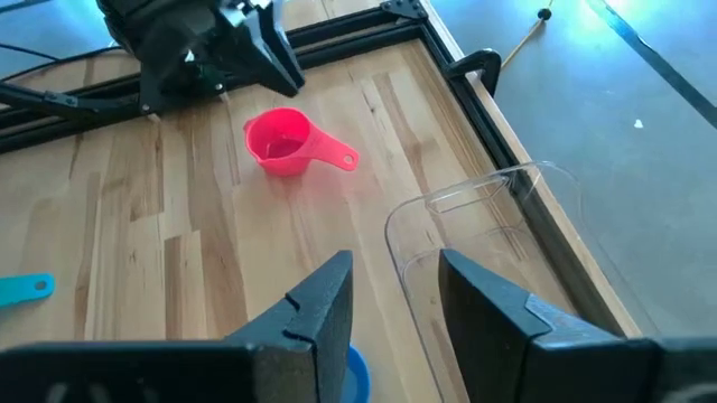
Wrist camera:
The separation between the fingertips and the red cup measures 15.5 inches.
